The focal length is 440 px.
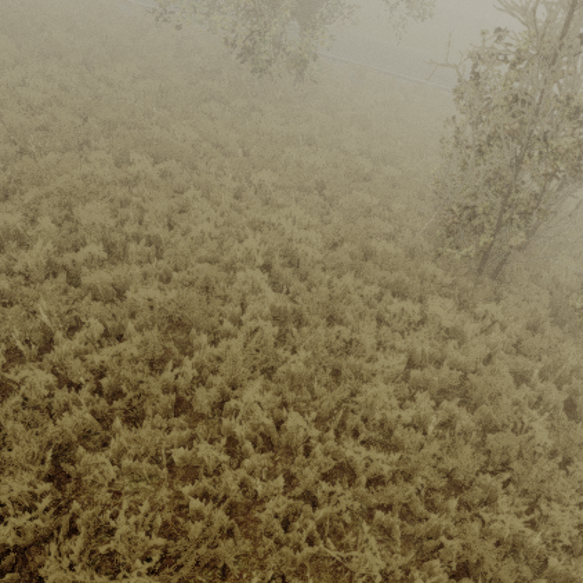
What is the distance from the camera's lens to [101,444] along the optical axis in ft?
17.3

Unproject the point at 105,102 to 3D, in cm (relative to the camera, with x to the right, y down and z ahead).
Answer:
(-474, -489, 1236)

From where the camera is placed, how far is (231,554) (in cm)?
441

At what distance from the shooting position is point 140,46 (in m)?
16.7

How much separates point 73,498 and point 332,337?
3.56m

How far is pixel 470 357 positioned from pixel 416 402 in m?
1.23

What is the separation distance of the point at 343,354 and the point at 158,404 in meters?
2.77

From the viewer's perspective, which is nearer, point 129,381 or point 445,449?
point 445,449

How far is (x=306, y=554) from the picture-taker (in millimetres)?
4296

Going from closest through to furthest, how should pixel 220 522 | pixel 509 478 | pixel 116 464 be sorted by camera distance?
pixel 220 522 < pixel 116 464 < pixel 509 478

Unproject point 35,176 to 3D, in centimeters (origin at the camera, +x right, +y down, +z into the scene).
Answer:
(-469, -213, 893)

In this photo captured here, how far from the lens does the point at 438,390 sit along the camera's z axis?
256 inches

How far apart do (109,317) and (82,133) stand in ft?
18.6

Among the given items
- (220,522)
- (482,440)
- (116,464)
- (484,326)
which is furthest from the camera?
(484,326)

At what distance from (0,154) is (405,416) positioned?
911 centimetres

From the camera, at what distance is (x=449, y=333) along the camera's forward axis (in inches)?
294

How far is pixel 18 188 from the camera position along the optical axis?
8.88 meters

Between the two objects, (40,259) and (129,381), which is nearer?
(129,381)

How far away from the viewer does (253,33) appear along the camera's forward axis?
12840 millimetres

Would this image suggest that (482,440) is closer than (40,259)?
Yes

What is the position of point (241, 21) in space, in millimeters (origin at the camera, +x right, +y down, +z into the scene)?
(-1307, -7474, 12788)

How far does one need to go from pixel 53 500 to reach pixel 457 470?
14.8 ft

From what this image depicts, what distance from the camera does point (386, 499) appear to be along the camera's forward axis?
194 inches
